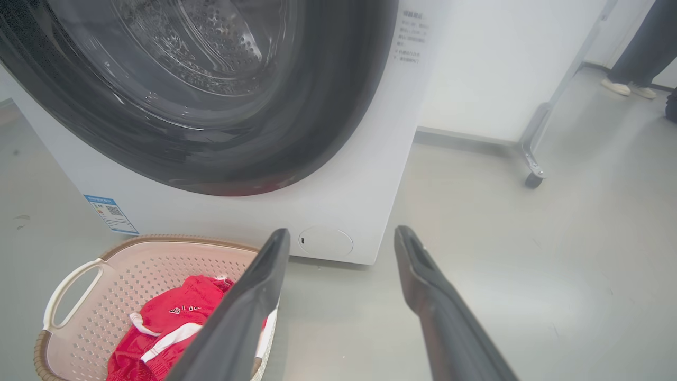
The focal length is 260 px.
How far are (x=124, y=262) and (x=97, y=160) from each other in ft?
0.54

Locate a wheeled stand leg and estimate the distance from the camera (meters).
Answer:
[534,169], 0.736 meters

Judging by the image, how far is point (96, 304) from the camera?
35.7 cm

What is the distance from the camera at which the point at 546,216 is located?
2.001 feet

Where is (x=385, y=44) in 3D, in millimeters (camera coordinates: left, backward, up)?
(-44, -233, 150)

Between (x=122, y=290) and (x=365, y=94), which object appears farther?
(x=122, y=290)

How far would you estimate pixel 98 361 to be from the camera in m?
0.35

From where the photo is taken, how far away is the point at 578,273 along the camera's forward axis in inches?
19.40

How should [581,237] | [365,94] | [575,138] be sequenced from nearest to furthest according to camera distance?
[365,94] < [581,237] < [575,138]

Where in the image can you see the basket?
(133, 270)

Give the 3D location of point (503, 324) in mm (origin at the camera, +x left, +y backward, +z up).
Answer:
(-295, -448, -203)

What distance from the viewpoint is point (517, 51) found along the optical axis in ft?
2.23

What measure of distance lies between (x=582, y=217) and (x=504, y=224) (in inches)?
7.26

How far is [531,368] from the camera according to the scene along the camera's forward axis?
391mm

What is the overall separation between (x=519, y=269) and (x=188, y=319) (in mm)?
610

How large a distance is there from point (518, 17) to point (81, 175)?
3.275 feet

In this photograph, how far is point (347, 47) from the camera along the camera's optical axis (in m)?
0.24

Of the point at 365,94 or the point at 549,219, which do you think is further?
the point at 549,219

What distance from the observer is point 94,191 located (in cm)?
43.8
